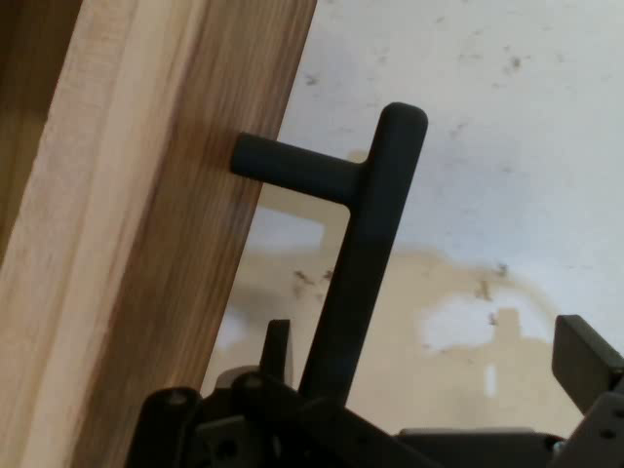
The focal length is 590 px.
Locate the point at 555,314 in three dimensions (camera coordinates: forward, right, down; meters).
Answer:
(0.236, 0.096, 0.032)

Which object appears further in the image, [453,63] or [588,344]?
[453,63]

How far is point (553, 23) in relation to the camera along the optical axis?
9.58 inches

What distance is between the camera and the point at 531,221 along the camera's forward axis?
239 millimetres

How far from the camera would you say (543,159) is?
240 millimetres

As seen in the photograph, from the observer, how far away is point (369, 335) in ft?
0.802

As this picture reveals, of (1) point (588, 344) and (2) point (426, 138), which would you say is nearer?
(1) point (588, 344)

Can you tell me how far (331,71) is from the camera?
0.254m

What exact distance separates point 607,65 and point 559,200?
5.8 cm

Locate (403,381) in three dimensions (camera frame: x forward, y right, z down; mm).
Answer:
(242, 37, 61)

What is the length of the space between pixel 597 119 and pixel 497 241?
6.3 cm

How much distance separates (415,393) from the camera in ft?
0.790

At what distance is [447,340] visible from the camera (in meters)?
0.241

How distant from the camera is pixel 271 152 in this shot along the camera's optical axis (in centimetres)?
17.8

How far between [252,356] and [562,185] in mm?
145

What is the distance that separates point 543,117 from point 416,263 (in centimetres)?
7.8
